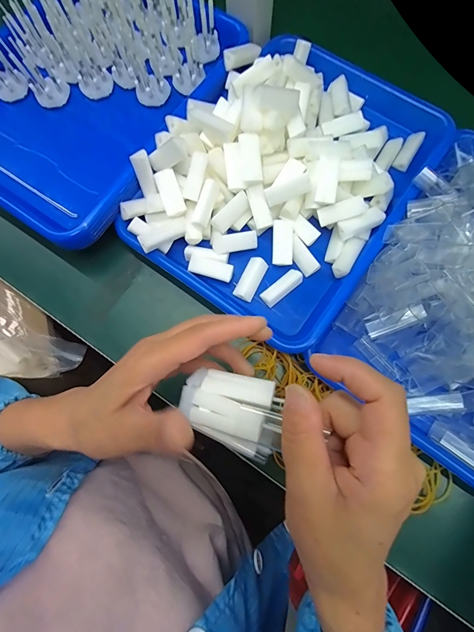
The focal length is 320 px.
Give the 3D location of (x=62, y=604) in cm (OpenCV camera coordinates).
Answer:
(-10.2, 16.8, 18.8)

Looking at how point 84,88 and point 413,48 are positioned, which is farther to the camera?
point 413,48

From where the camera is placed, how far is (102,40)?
14.34 inches

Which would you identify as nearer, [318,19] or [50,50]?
[50,50]

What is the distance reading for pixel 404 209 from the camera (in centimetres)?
33.3

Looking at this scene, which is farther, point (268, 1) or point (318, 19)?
point (318, 19)

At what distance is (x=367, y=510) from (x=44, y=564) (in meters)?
0.195

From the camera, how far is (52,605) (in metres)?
0.185

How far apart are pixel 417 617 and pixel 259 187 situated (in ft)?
2.185

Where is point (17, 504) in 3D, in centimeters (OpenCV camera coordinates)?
(-14.3, 12.3, 20.9)

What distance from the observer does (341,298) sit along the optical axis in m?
0.316

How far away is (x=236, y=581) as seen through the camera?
274 mm

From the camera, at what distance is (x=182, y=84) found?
14.62 inches

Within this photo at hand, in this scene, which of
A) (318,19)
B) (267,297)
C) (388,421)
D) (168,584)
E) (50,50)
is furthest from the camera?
(318,19)

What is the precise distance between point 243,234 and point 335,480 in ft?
0.801

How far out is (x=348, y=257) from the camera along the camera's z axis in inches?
12.96

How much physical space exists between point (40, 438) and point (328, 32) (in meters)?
0.814

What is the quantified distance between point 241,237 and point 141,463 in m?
0.268

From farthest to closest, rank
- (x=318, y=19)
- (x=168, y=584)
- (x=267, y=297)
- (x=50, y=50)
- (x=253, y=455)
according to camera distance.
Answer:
(x=318, y=19) > (x=50, y=50) > (x=267, y=297) > (x=168, y=584) > (x=253, y=455)

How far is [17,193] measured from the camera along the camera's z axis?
1.149ft

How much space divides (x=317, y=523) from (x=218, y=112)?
35.9 centimetres

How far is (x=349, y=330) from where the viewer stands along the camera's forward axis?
32.9cm

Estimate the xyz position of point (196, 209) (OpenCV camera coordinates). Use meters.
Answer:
(-0.041, -0.109, 0.328)
